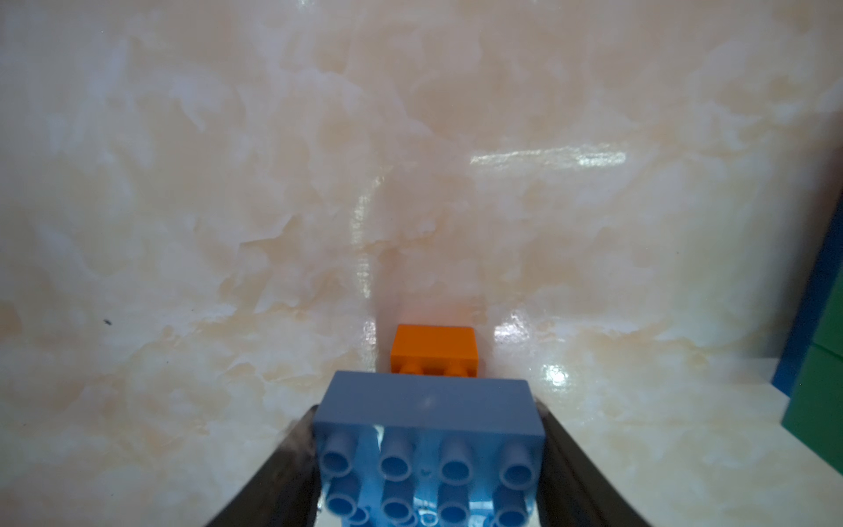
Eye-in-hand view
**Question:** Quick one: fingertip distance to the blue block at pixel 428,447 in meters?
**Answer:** Distance from the claw tips to the blue block at pixel 428,447 is estimated at 0.021 m.

